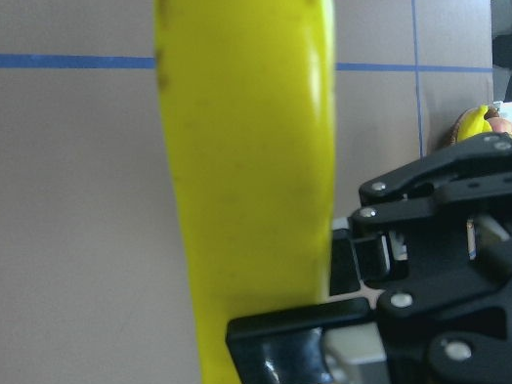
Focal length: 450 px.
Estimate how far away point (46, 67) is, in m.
0.36
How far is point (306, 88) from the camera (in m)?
0.11
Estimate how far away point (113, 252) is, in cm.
40.6
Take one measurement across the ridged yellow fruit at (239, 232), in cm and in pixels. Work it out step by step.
True span ≈ 4.1 cm
Opposite edges: (182, 232), (329, 232)
Span in the image = 329 - 182 = 147 px
